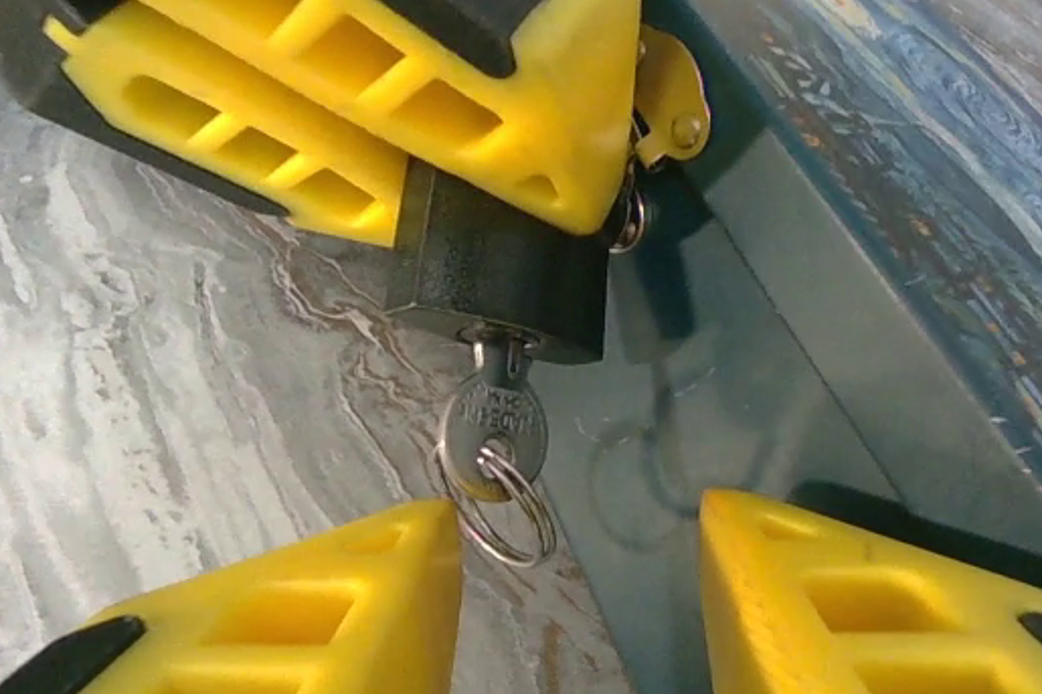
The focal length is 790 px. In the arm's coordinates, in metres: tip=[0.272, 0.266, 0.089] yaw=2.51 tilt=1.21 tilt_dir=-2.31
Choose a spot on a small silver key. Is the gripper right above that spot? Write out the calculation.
Small silver key: at (496, 411)
Going straight down, the gripper lands at: (472, 680)
Offset right in the image: about -0.012 m (as if seen from straight overhead; perspective puts the point's pixel right of the landing spot)
Offset up in the image: about 0.013 m
Image right, in the arm's axes = (cos(yaw), sin(yaw)) = (cos(2.51), sin(2.51)) = (-0.807, 0.590)
Image up, in the arm's axes = (-sin(yaw), cos(yaw)) = (-0.590, -0.807)
Move = offset right * image right + offset up * image up = -0.012 * (-0.807, 0.590) + 0.013 * (-0.590, -0.807) = (0.002, -0.018) m
New position = tip + move = (0.272, 0.266) + (0.002, -0.018) = (0.274, 0.248) m
Length of the move = sqrt(0.002^2 + (-0.018)^2) = 0.018 m
Lined up (within 0.02 m)? 0.018 < 0.02, so yes
